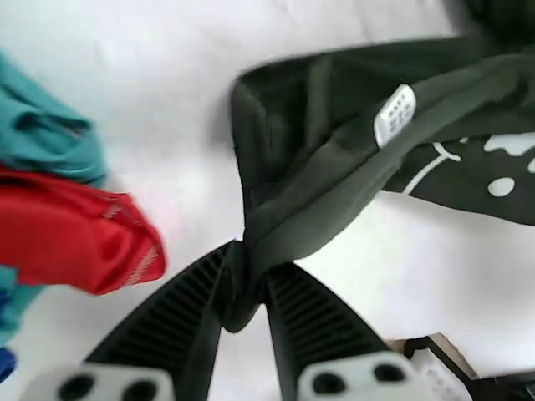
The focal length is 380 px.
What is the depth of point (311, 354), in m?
0.083
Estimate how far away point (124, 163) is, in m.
0.204
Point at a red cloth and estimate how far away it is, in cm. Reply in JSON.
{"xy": [78, 236], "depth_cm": 18.4}
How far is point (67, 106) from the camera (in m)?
0.191
